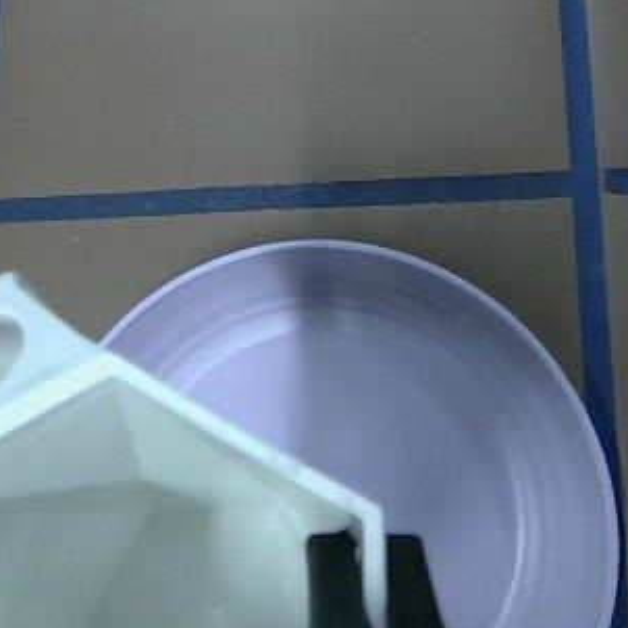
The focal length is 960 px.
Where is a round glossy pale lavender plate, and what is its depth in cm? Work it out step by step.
Pixel: (460, 421)
Edge pixels: (221, 258), (618, 584)
Size in pixels = sqrt((618 - 221)^2 + (584 - 258)^2) = 514 px
Actual size: about 16.9 cm
Depth = focal length * actual size / size in pixels = 960 * 16.9 / 514 = 31.6 cm
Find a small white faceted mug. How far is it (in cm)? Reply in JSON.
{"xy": [75, 545], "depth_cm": 20.0}
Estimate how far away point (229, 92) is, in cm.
37.9
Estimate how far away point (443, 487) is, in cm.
33.7
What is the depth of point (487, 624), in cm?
32.7
